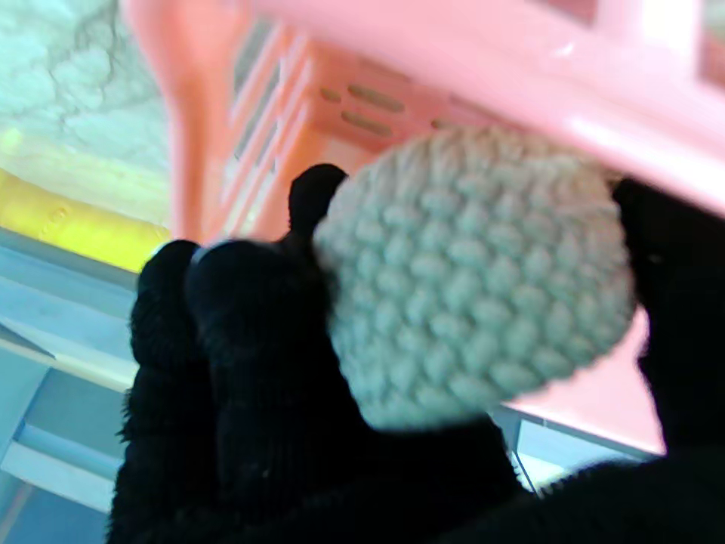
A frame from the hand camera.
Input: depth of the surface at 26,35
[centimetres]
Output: Roughly 16.8 centimetres from the viewpoint.
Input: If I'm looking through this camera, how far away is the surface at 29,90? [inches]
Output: Approximately 8.6 inches.
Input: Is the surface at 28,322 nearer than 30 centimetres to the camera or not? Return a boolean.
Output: false
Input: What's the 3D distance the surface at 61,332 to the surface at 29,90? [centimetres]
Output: Close to 28.0 centimetres.
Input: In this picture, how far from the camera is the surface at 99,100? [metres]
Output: It's about 0.206 metres away.
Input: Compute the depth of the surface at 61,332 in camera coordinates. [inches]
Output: Its depth is about 16.2 inches.
